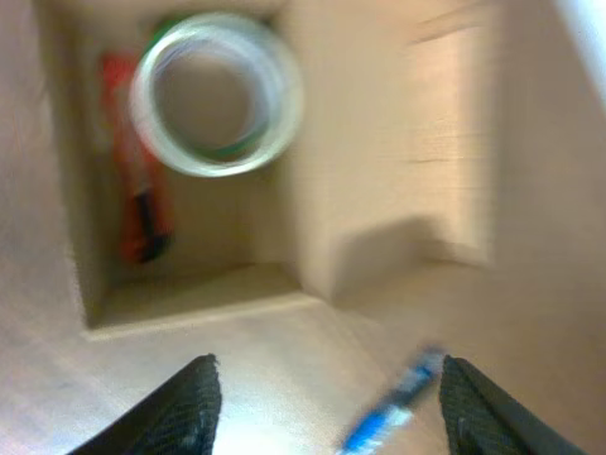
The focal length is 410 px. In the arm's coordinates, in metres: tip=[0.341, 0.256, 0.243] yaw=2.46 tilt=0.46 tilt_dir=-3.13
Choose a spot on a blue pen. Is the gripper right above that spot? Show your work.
Blue pen: pixel (388, 417)
Going straight down, the gripper lands at: (222, 227)
Gap right in the image ≈ 0.153 m
Gap up in the image ≈ -0.197 m
Image right, in the arm's axes = (cos(yaw), sin(yaw)) = (cos(2.46), sin(2.46)) = (-0.777, 0.630)
Image up, in the arm's axes = (-sin(yaw), cos(yaw)) = (-0.630, -0.777)
Move = gap right × image right + gap up × image up = 0.153 × (-0.777, 0.630) + (-0.197) × (-0.630, -0.777) = (0.005, 0.249) m
Target = tip + move = (0.341, 0.256) + (0.005, 0.249) = (0.346, 0.505) m
Distance to move = √(0.005² + 0.249²) = 0.249 m
Lined up (within 0.02 m)? 0.249 ≥ 0.02, so no
